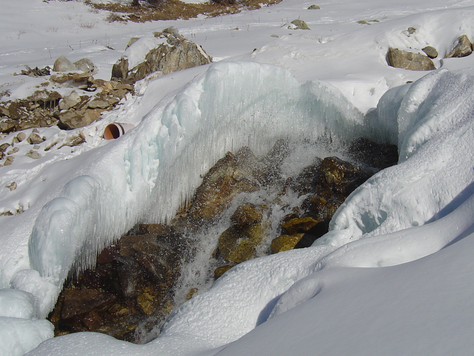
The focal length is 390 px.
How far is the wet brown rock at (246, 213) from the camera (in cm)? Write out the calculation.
Opposite edges: (231, 216), (262, 218)
Real span ≈ 38.0 cm
Span in pixels = √((262 - 231)² + (218 - 216)²) = 31 px
Depth = focal length · real span / span in pixels = 390 · 38.0 / 31 = 478.1 cm
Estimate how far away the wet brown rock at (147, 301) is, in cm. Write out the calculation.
Opposite edges: (146, 291), (146, 314)
Real span ≈ 24.6 cm
Span in pixels = 314 - 291 = 23 px
Depth = focal length · real span / span in pixels = 390 · 24.6 / 23 = 417.1 cm
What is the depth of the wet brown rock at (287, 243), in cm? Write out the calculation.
Opposite edges: (270, 246), (301, 238)
Real span ≈ 37.9 cm
Span in pixels = √((301 - 270)² + (246 - 238)²) = 32 px
Depth = focal length · real span / span in pixels = 390 · 37.9 / 32 = 461.9 cm
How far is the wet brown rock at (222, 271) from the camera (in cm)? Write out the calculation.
Opposite edges: (214, 279), (234, 264)
Real span ≈ 27.5 cm
Span in pixels = √((234 - 214)² + (279 - 264)²) = 25 px
Depth = focal length · real span / span in pixels = 390 · 27.5 / 25 = 429.0 cm
